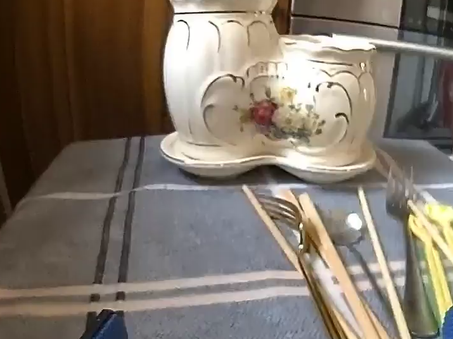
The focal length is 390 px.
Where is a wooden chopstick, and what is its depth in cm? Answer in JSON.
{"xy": [367, 216], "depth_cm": 28.5}
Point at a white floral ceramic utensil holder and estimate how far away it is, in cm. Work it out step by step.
Location: (251, 97)
Opposite edges: (164, 82), (374, 87)
Size in pixels = √((374 - 164)² + (87 - 82)²) = 210 px
Physical size ≈ 16.3 cm
Depth = focal length × physical size / size in pixels = 390 × 16.3 / 210 = 30.3 cm
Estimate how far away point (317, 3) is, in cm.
55.4
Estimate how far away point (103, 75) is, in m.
0.503
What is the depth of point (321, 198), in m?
0.309
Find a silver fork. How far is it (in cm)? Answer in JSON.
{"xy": [413, 296], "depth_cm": 20.7}
